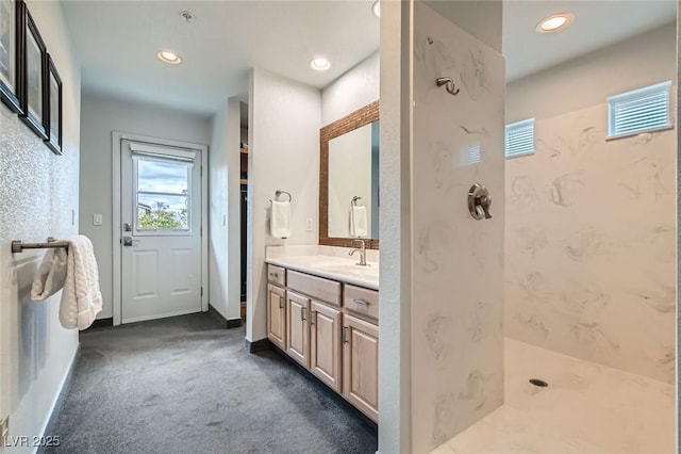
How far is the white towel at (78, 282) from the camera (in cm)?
126.5
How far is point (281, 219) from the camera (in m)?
2.742
